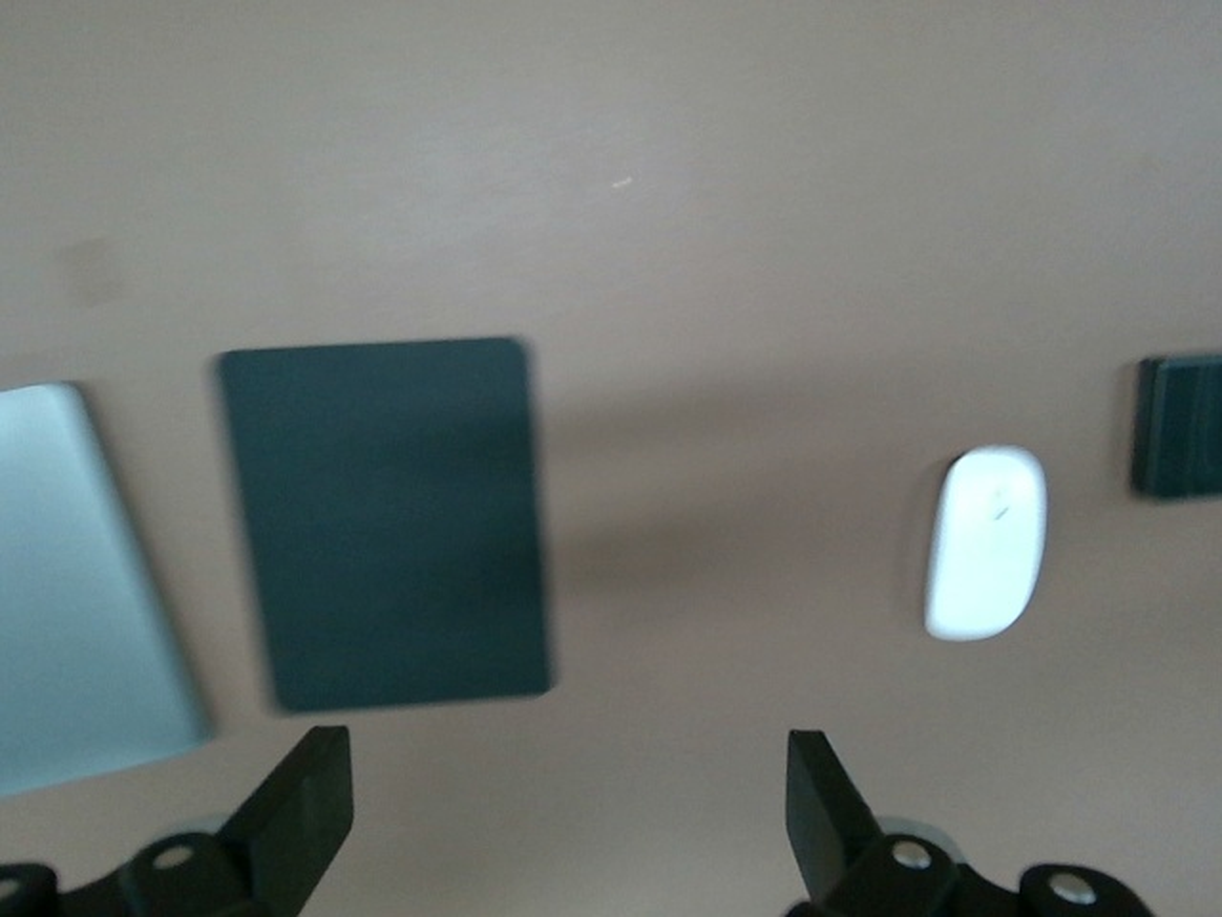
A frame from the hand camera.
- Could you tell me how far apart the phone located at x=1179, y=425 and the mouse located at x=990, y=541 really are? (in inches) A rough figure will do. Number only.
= 5
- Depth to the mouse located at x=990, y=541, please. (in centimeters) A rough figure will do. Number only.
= 42
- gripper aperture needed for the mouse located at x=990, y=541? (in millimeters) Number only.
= 66
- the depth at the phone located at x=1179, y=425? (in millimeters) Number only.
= 419
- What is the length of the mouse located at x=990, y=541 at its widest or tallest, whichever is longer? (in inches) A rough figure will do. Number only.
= 5
